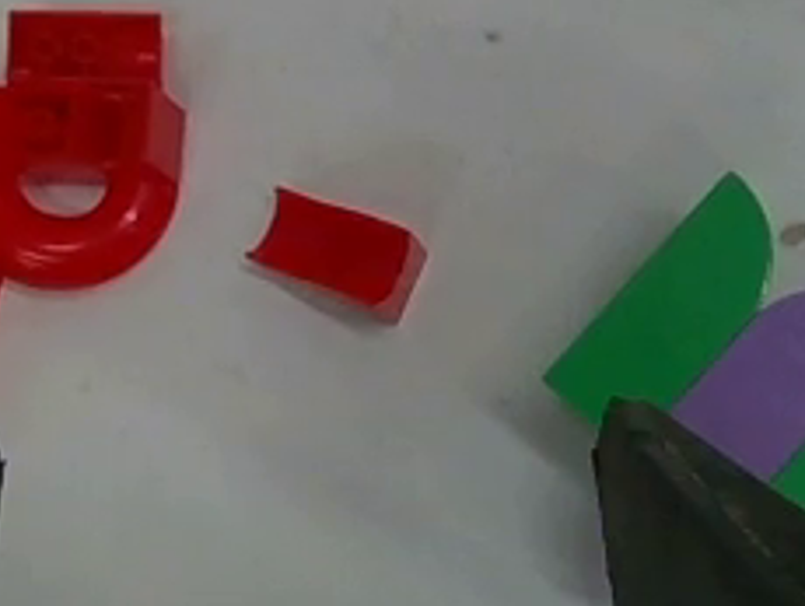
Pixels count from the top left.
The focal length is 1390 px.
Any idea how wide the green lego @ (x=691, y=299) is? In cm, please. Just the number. 1.9
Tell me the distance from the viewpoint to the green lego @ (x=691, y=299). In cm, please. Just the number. 22.8
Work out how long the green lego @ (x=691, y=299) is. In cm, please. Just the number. 4.4
